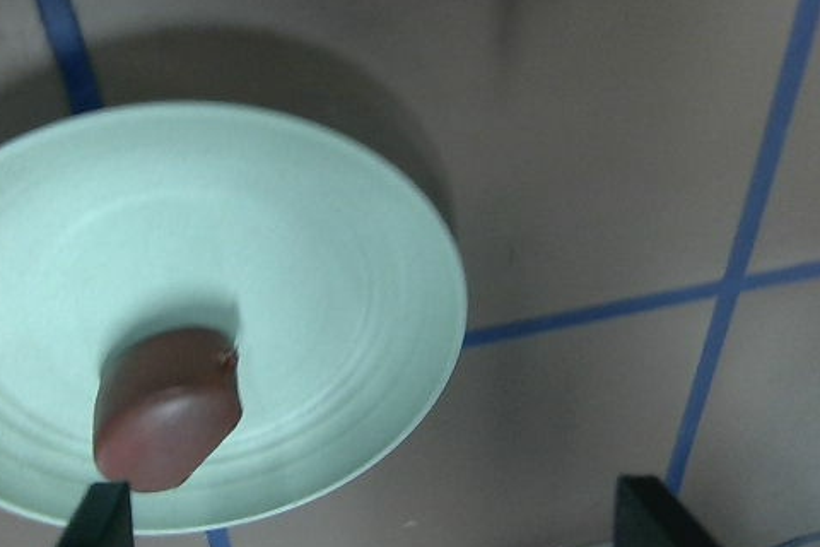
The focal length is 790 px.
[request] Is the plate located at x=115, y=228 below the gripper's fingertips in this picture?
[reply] No.
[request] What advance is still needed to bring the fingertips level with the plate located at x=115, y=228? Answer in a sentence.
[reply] Along the gripper's pointing direction, the plate located at x=115, y=228 lies ahead of the fingertips by 4.1 inches.
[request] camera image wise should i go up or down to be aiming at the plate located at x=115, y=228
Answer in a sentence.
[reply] In the gripper's camera frame, the direction toward the plate located at x=115, y=228 is up.
